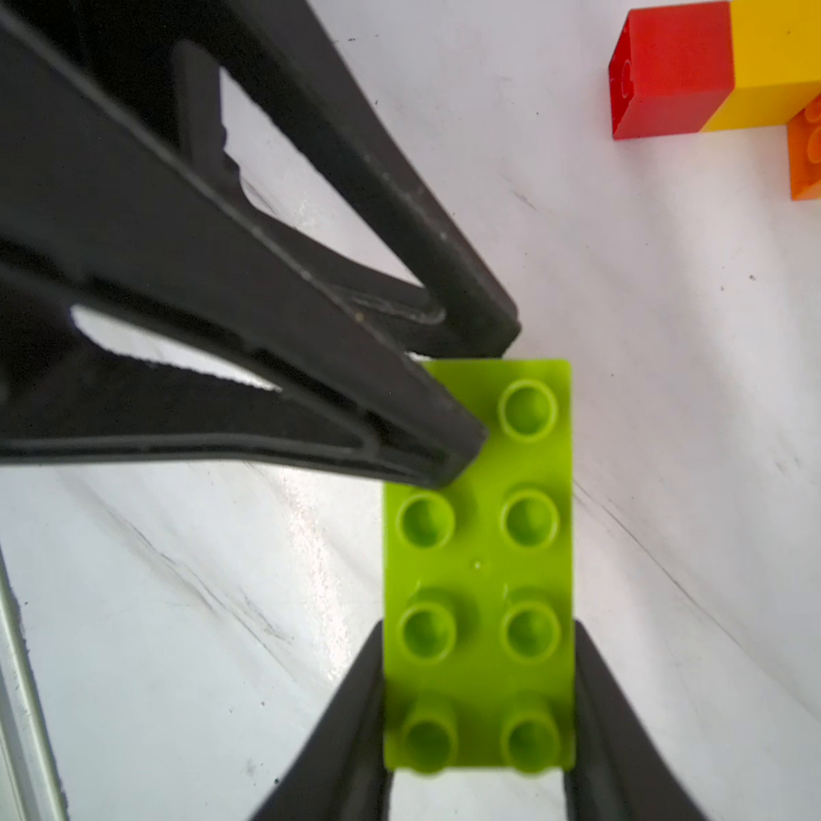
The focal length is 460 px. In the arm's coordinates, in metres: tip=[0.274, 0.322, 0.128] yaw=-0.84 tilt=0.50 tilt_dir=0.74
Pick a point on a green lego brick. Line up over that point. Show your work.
Green lego brick: at (475, 561)
Going straight down, the gripper lands at: (480, 655)
Error right in the picture ~ -0.001 m
Error up in the picture ~ 0.025 m
Picture right, in the arm's axes = (cos(yaw), sin(yaw)) = (cos(-0.84), sin(-0.84)) = (0.667, -0.745)
Picture up, in the arm's axes = (-sin(yaw), cos(yaw)) = (0.745, 0.667)
Move = error right * picture right + error up * picture up = -0.001 * (0.667, -0.745) + 0.025 * (0.745, 0.667) = (0.018, 0.017) m
Goal = tip + move = (0.274, 0.322) + (0.018, 0.017) = (0.292, 0.339) m
Length of the move = sqrt(0.018**2 + 0.017**2) = 0.025 m
Already lined up (within 0.02 m)? 0.025 >= 0.02, so no
